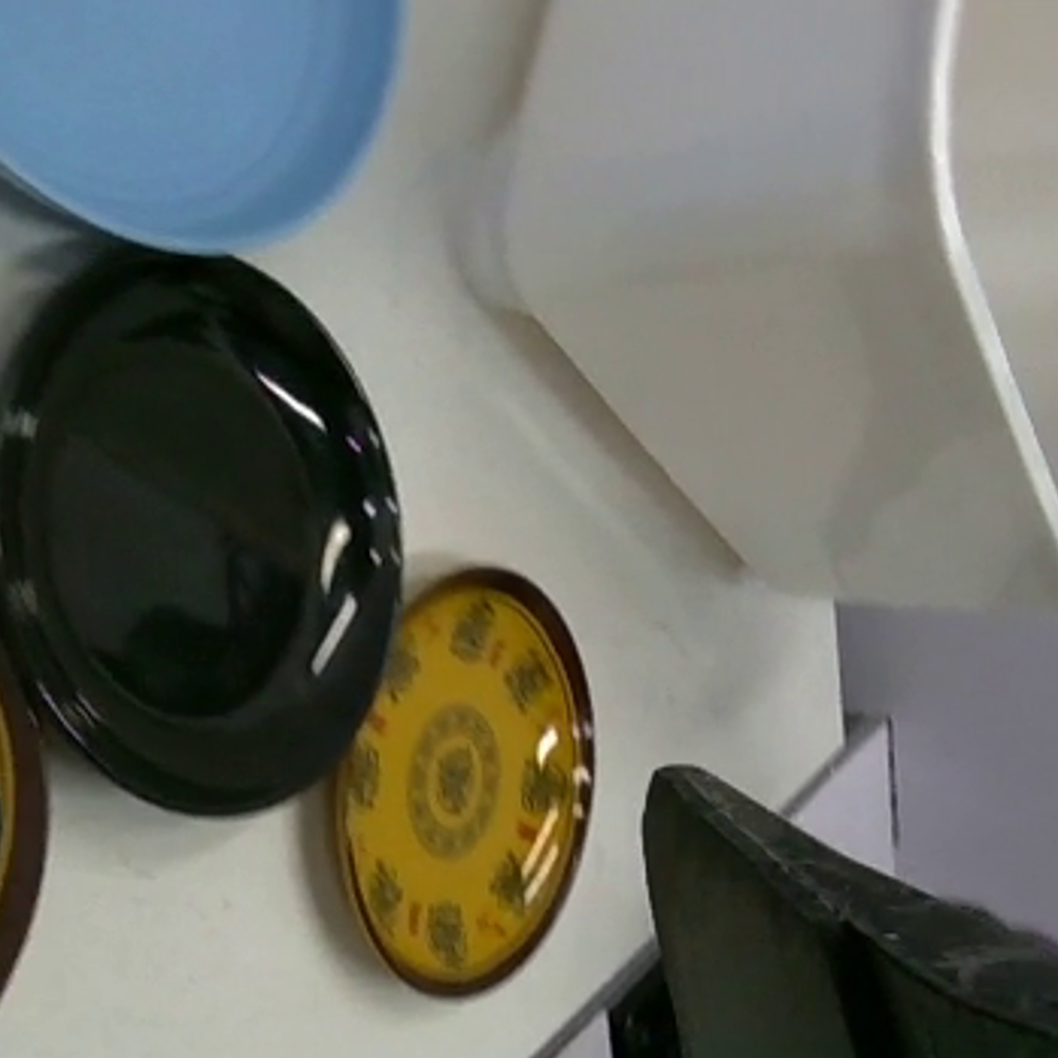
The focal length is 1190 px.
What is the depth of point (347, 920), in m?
0.391
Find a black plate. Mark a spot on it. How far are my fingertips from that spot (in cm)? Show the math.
Where the fingertips would meet: at (313, 788), depth ≈ 14.9 cm
Black plate: at (192, 504), depth ≈ 32.5 cm
Ahead = object depth - fingertip depth = 32.5 - 14.9 = 17.6 cm
Right of the fingertips ≈ -3.9 cm
Down from the fingertips ≈ -5.8 cm
Straight-line distance = sqrt(ahead^2 + right^2 + down^2) = sqrt(17.6^2 + (-3.9)^2 + (-5.8)^2) = 18.9 cm
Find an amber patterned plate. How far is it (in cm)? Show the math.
Location: (471, 765)
Opposite edges: (405, 977), (535, 589)
Apparent size = sqrt((535 - 405)^2 + (977 - 589)^2) = 409 px
True size ≈ 14.9 cm
Distance from the camera = focal length * true size / apparent size = 1190 * 14.9 / 409 = 43.4 cm
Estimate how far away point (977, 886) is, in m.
0.800
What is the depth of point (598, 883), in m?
0.519
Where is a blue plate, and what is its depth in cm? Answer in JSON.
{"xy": [174, 74], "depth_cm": 31.9}
